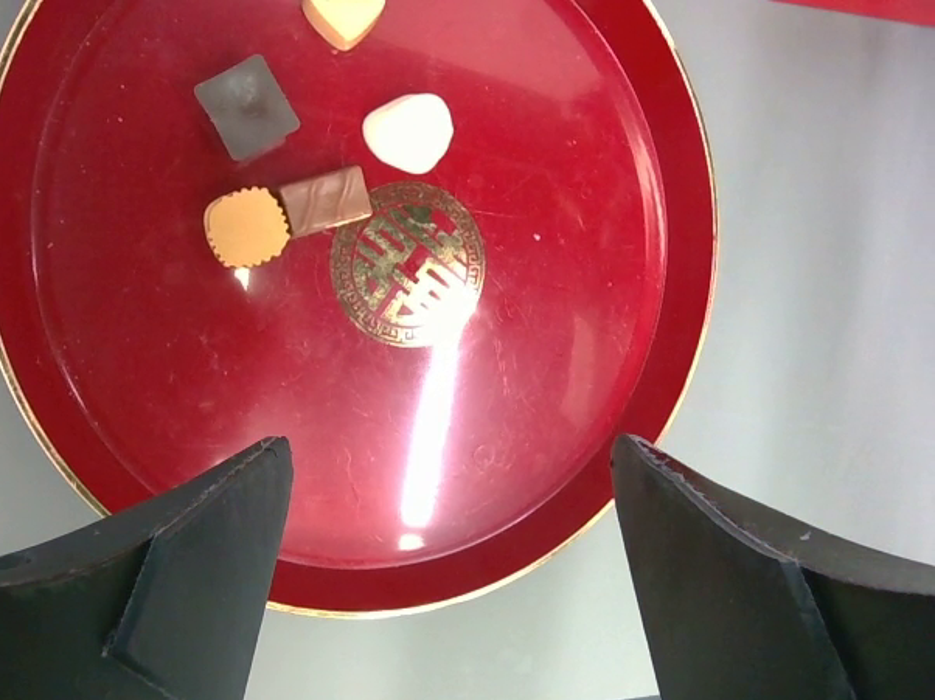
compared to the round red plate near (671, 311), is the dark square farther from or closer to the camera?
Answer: closer
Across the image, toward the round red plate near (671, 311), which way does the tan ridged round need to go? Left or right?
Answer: right
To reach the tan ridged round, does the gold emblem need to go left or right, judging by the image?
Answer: left
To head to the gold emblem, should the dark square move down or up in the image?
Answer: down
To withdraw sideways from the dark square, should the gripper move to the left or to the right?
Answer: right
